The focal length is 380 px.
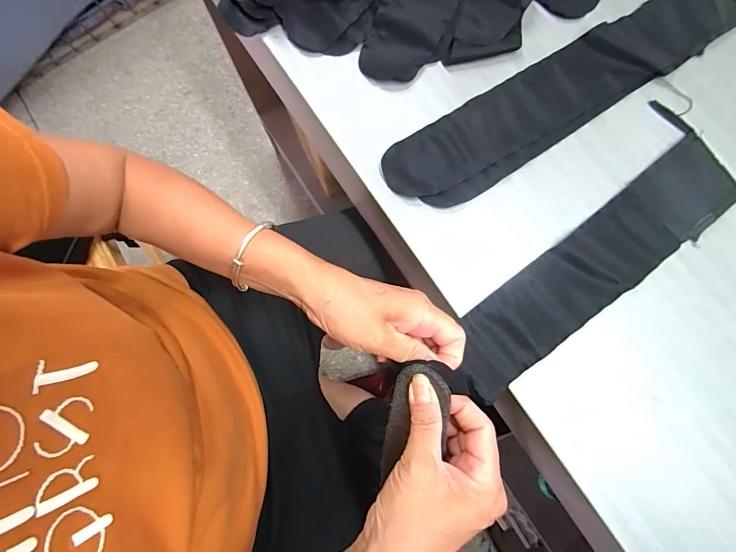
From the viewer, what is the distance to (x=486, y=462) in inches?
10.29

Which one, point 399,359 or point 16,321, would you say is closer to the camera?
point 16,321

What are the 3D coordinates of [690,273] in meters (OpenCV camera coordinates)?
(0.293, -0.002, 0.359)

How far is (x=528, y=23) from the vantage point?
391mm

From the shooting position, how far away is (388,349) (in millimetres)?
280

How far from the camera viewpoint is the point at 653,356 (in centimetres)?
35.2

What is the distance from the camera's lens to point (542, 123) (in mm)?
380

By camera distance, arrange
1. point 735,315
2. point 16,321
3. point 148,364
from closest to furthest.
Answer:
point 16,321
point 148,364
point 735,315

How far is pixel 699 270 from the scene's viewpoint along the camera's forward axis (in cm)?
35.9

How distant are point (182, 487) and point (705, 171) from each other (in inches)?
20.80

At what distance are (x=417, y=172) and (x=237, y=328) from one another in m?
0.28

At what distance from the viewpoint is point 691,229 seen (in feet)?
1.19

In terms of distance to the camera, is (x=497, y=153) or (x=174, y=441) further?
(x=497, y=153)

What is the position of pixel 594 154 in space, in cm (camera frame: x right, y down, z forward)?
(22.1, -11.9, 37.8)

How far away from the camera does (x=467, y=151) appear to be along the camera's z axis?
1.219 feet

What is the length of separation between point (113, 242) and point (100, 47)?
3.024 ft

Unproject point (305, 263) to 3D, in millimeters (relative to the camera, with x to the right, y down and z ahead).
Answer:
(-48, -9, 290)

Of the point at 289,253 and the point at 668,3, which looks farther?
the point at 668,3

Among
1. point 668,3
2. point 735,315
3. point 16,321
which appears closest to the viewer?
point 16,321

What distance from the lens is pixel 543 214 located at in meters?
0.37

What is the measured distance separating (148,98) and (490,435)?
4.414 ft

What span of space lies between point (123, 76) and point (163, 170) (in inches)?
46.12

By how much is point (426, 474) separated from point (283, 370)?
25.0cm
